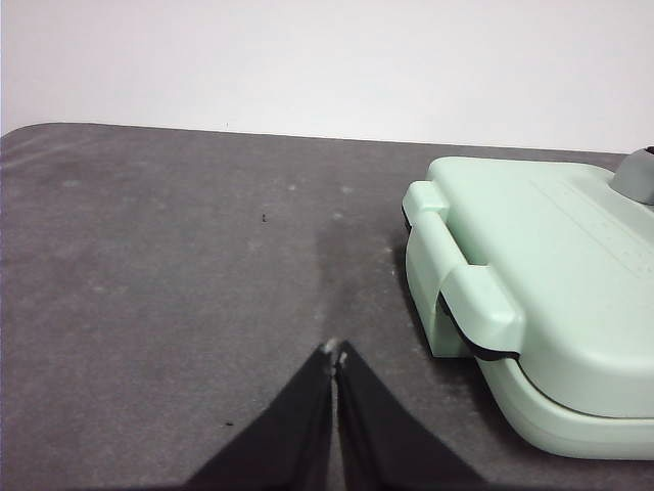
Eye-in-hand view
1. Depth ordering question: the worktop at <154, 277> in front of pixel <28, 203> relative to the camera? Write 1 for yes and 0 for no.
1
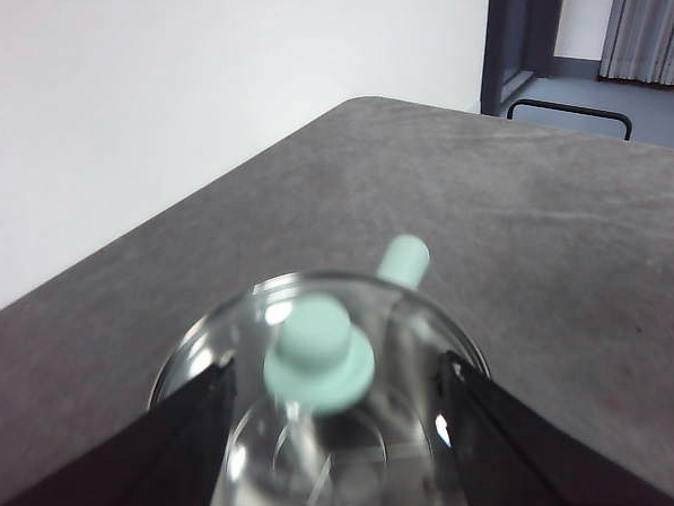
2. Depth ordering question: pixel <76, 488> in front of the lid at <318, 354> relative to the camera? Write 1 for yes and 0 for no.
1
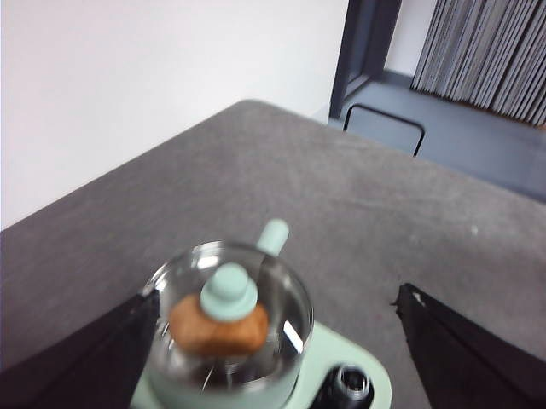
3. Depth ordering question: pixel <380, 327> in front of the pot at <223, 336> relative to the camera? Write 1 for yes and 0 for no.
0
